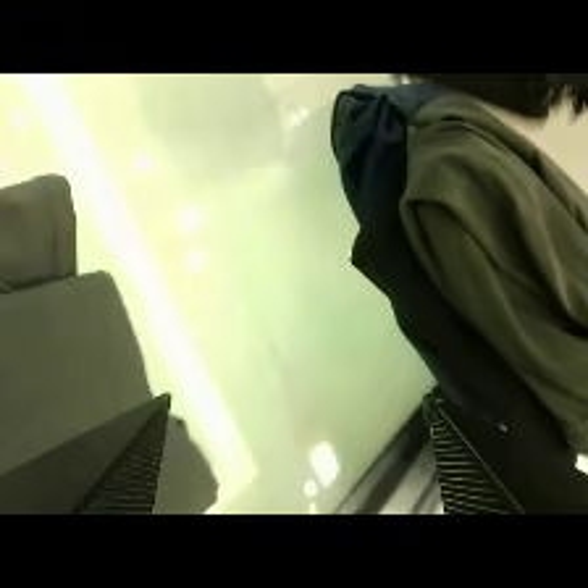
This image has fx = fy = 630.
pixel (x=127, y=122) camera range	34.9 cm
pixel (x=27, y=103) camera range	31.1 cm
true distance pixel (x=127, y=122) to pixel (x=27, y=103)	5.5 cm
